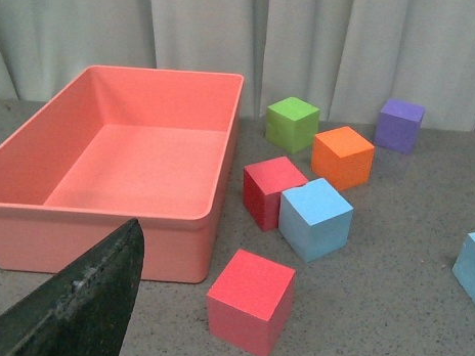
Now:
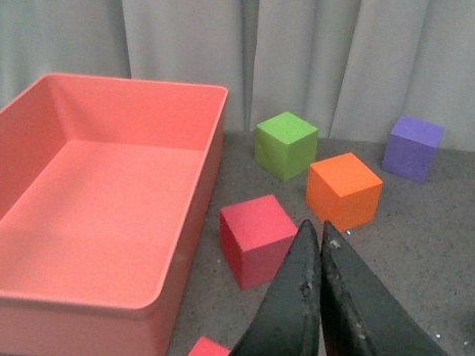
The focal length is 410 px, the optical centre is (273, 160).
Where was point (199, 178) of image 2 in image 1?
[228, 139]
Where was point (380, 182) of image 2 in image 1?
[373, 147]
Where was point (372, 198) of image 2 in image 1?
[366, 161]
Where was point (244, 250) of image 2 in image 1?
[266, 194]
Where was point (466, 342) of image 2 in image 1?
[444, 264]
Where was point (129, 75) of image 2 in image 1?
[156, 68]
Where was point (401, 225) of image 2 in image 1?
[391, 185]
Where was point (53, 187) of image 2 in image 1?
[97, 160]
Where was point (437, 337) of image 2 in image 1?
[421, 261]
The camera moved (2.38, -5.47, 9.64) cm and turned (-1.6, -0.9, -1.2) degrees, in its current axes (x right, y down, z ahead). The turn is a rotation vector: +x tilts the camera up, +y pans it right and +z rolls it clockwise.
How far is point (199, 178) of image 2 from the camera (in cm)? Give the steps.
Same point in image 1: (228, 139)
Lens distortion: small
Without the rotation = (228, 139) rotated by (1.6, 0.9, 1.2) degrees = (235, 127)
Disparity in y = 127 - 178 = -51 px
Pixels from centre = 127 - 160 = -33 px
Depth = (focal length · move down - pixels from centre · move ahead) / disparity = (410 · (-5.47) - (-33) · 9.64) / (-51) = (-2242.7 - (-318.12)) / (-51) = -1924.58 / (-51) = 37.7 cm
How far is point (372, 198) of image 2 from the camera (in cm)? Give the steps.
Same point in image 1: (366, 161)
Lens distortion: small
Without the rotation = (366, 161) rotated by (1.6, 0.9, 1.2) degrees = (373, 152)
Disparity in y = 152 - 198 = -46 px
Pixels from centre = 152 - 160 = -8 px
Depth = (focal length · move down - pixels from centre · move ahead) / disparity = (410 · (-5.47) - (-8) · 9.64) / (-46) = (-2242.7 - (-77.12)) / (-46) = -2165.58 / (-46) = 47.1 cm
